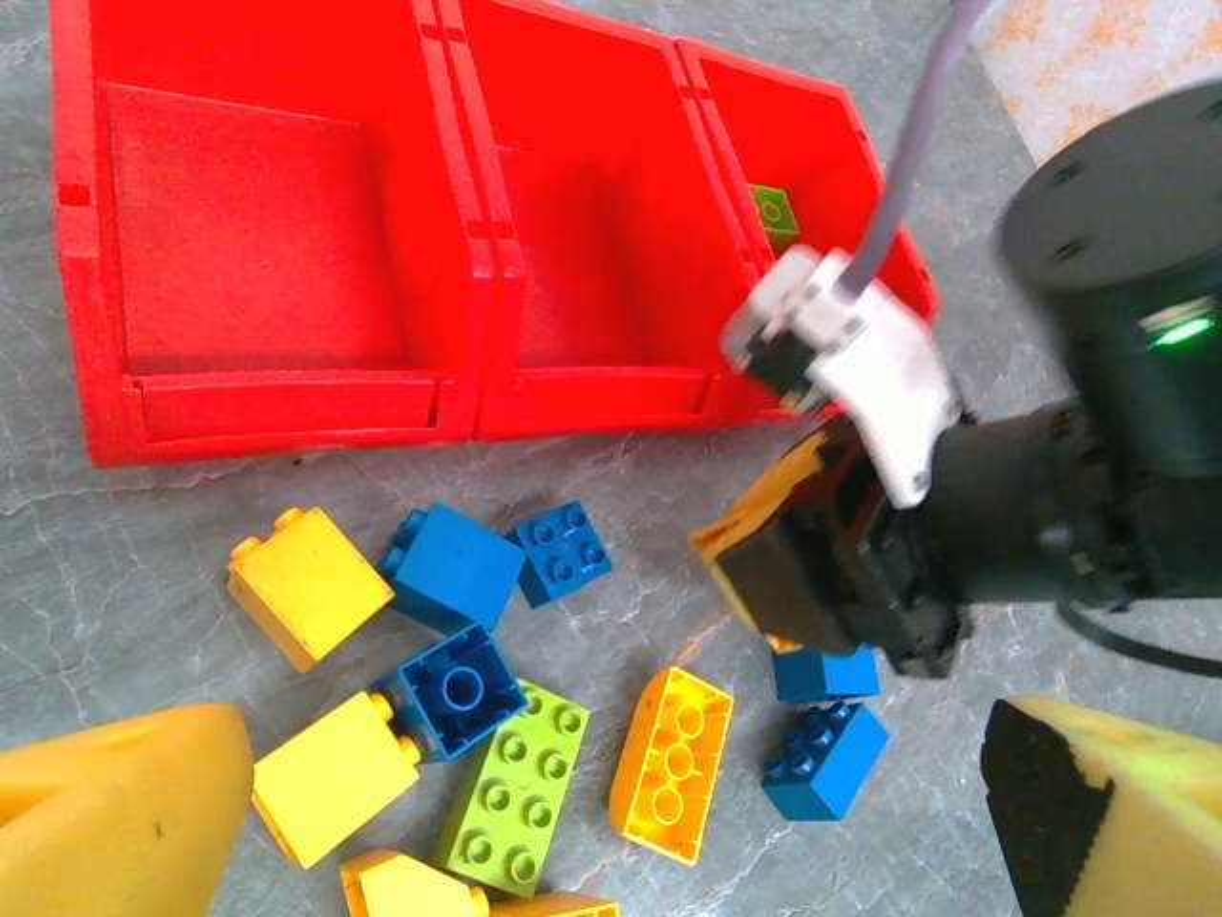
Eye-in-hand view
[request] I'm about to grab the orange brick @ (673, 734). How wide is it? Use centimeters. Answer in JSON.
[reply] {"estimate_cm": 3.7}
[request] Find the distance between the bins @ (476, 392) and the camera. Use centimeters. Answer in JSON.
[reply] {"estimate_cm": 27.1}
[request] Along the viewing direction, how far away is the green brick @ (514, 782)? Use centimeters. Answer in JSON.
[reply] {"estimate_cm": 25.2}
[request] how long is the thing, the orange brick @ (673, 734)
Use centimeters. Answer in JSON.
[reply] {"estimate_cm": 6.4}
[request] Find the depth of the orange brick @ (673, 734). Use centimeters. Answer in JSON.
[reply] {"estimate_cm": 28.5}
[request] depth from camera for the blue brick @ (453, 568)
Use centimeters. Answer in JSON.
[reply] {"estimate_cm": 25.7}
